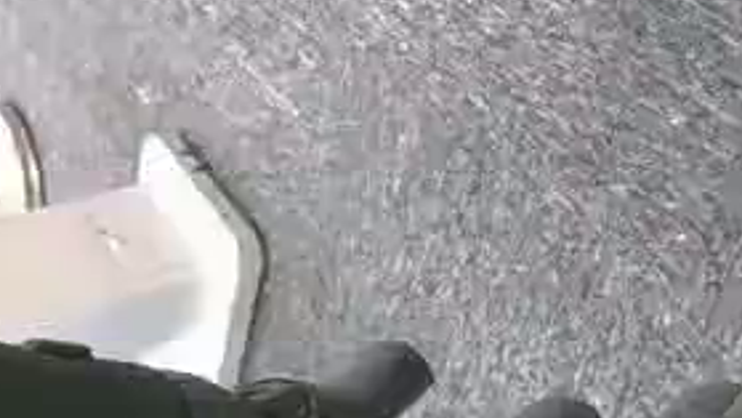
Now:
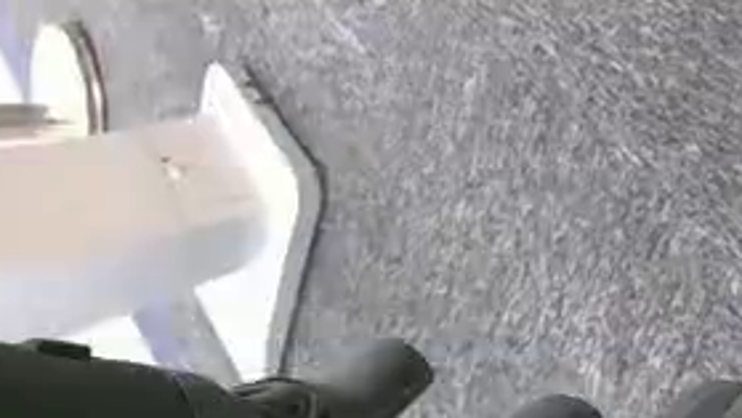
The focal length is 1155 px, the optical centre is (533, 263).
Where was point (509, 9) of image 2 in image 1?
[437, 65]
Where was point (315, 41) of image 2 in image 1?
[249, 107]
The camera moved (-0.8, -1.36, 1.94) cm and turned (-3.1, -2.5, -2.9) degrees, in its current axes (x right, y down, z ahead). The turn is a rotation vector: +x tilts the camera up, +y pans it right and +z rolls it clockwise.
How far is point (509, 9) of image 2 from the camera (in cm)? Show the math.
In image 1: (437, 65)
Lens distortion: small
Without the rotation = (437, 65) rotated by (3.1, 2.5, 2.9) degrees = (499, -3)
Shift in y = -3 − 9 = -12 px
Pixels from centre = -3 − 263 = -266 px
Depth = (focal length × move down − pixels from centre × move ahead) ÷ shift = (1155 × (-1.36) − (-266) × 1.94) ÷ (-12) = (-1570.8 − (-516.04)) ÷ (-12) = -1054.76 ÷ (-12) = 87.9 cm
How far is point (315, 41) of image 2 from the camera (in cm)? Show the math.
In image 1: (249, 107)
Lens distortion: small
Without the rotation = (249, 107) rotated by (3.1, 2.5, 2.9) degrees = (309, 32)
Shift in y = 32 − 41 = -9 px, too small to triangulate
Depth ≈ 111.9 cm
